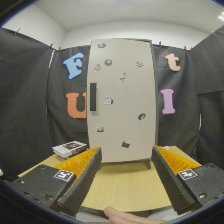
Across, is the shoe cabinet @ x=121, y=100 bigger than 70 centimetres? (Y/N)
N
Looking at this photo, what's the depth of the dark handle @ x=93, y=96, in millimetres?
Looks like 486 millimetres.
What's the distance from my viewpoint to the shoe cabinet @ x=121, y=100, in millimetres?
I'd say 509 millimetres.
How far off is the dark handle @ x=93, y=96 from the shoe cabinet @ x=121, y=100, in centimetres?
About 13.8 centimetres, straight-line.
